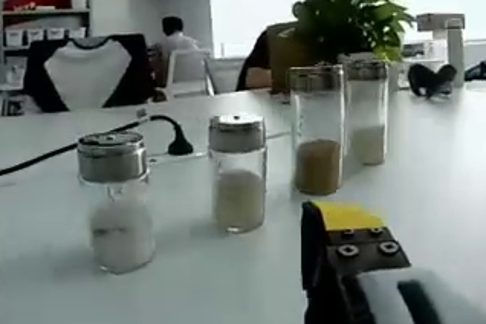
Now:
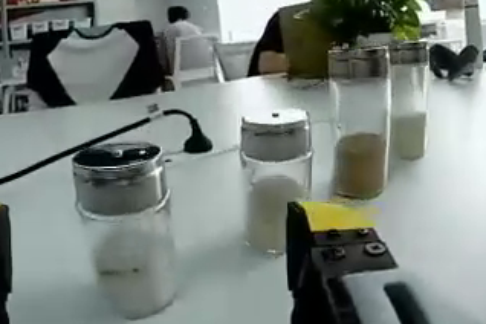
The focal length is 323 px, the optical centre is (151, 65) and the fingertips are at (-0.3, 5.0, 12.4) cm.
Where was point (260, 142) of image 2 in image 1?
[223, 138]
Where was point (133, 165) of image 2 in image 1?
[123, 146]
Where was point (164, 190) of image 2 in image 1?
[144, 167]
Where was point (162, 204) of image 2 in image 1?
[144, 176]
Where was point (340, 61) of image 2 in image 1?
[300, 77]
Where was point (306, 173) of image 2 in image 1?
[262, 167]
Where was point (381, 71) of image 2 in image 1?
[334, 85]
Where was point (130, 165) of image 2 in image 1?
[121, 146]
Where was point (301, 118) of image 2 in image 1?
[257, 120]
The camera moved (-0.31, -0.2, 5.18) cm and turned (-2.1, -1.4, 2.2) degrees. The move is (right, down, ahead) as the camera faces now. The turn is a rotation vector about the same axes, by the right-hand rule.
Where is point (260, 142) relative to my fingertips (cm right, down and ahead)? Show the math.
Same point in image 1: (223, 138)
Lens distortion: too large to triangulate
Estimated depth ~ 17.1 cm
Right of the camera ~ 6.1 cm
Down from the camera ~ 4.3 cm
From the fingertips = (right, down, depth) - fingertips = (6.1, 4.3, 17.1) - (-0.3, 5.0, 12.4) = (6.4, -0.7, 4.7) cm
Between the fingers? no
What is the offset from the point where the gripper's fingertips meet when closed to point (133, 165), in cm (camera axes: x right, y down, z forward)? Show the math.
Same point in image 1: (123, 146)
Lens distortion: small
With the camera's turn undone = (123, 146) rotated by (2.1, 1.4, -2.2) degrees = (134, 134)
Parallax in y = 134 - 165 = -31 px
Pixels from centre = 134 - 65 = 69 px
Depth = (focal length * move down - pixels from centre * move ahead) / parallax = (323 * (-0.2) - 69 * 5.18) / (-31) = (-64.6 - 357.42) / (-31) = -422.02 / (-31) = 13.6 cm
Right of the camera ~ -0.8 cm
Down from the camera ~ 4.4 cm
From the fingertips = (right, down, depth) - fingertips = (-0.8, 4.4, 13.6) - (-0.3, 5.0, 12.4) = (-0.5, -0.6, 1.2) cm
Between the fingers? maybe
